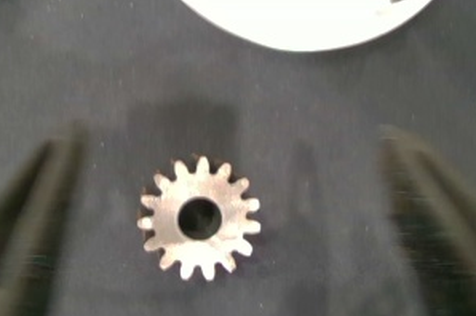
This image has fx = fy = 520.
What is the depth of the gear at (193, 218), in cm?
18.6
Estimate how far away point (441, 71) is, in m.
0.208
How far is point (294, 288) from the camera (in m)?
0.208
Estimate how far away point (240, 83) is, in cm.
19.9
